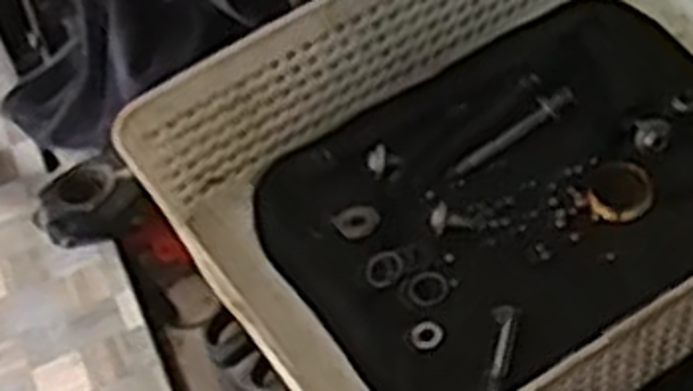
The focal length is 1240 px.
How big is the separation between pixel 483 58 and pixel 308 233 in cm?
14.8

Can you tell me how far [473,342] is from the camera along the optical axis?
0.589m

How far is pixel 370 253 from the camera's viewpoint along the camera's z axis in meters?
0.632

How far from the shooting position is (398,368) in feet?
1.957

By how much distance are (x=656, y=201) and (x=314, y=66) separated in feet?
0.624

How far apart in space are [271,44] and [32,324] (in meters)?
1.249

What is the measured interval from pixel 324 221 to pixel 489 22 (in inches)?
6.12

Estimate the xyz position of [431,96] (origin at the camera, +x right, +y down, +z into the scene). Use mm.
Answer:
(48, -55, 693)

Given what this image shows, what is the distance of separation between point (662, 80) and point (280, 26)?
0.661 feet

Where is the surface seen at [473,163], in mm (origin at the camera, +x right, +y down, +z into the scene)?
(67, -17, 652)

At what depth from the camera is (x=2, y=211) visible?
1862mm

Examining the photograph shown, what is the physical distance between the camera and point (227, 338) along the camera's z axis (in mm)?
665

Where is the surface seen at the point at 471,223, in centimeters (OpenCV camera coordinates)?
(6.3, 1.4, 62.9)

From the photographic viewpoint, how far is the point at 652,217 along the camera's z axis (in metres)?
0.611

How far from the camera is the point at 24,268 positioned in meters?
1.808

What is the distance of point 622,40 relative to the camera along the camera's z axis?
67.0cm

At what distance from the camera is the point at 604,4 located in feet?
2.251
